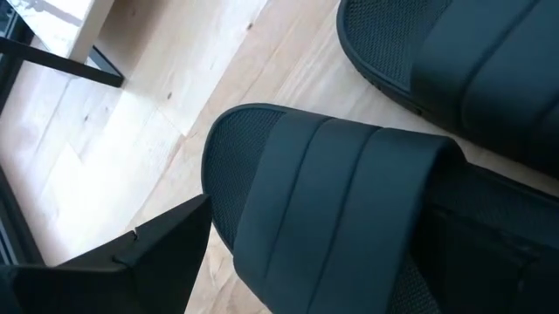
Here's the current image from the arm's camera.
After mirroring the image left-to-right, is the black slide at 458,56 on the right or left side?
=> left
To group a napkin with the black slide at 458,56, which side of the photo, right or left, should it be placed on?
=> right
